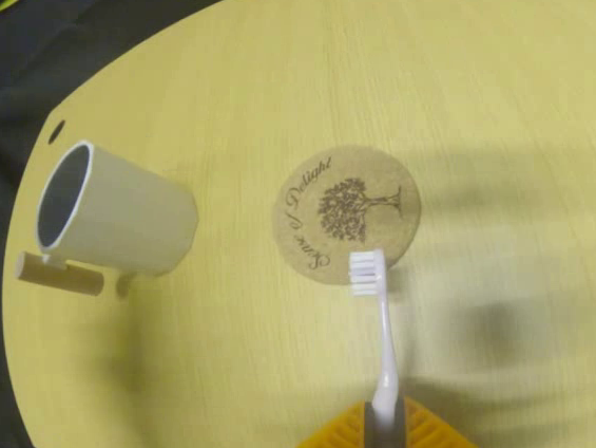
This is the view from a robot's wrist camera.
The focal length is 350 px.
which nearer the toothbrush at 388,381 vs the cork coaster at 346,213: The toothbrush
distance camera to the worktop at 550,149: 17 centimeters
further back: the point at 372,124 or the point at 293,78: The point at 293,78
nearer of the point at 494,311 and the point at 427,126: The point at 494,311
depth at the point at 521,381: 14 centimeters
